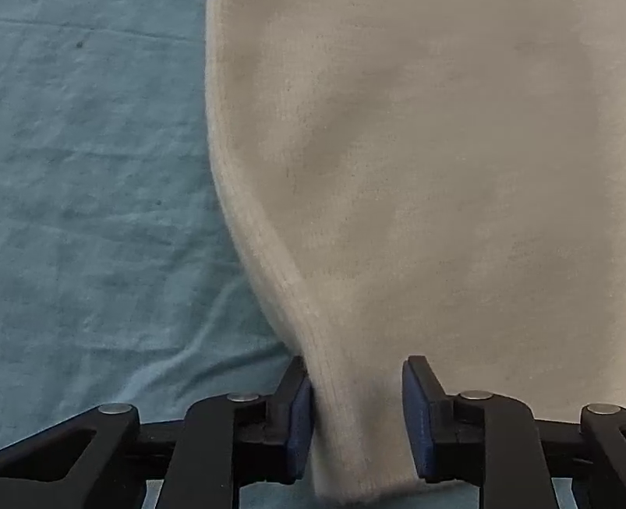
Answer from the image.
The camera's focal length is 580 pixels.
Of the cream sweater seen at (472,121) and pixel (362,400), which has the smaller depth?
pixel (362,400)

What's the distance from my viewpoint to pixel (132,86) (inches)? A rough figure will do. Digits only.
7

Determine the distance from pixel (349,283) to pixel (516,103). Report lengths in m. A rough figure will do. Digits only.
0.10

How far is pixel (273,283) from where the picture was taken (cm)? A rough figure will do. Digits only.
16

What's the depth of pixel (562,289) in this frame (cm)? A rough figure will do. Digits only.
19

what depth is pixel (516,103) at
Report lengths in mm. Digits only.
210

